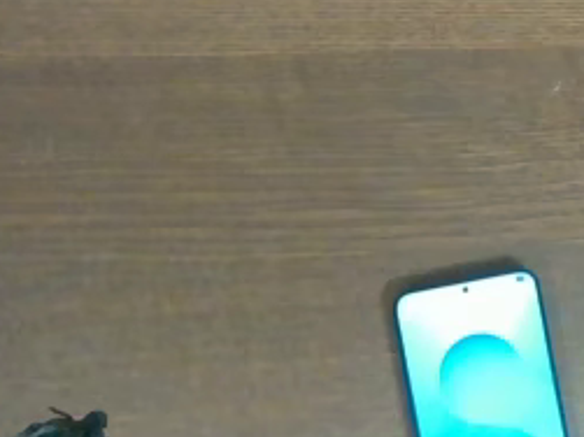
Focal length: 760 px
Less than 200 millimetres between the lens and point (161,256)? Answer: nope
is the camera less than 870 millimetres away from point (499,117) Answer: yep
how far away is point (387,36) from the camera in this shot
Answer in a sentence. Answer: In camera coordinates, point (387,36) has a depth of 397 millimetres.
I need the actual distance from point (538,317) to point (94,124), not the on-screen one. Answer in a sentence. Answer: Measured point to point, point (538,317) and point (94,124) are 244 millimetres apart.
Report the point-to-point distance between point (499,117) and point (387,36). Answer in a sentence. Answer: The straight-line distance between point (499,117) and point (387,36) is 73 millimetres.
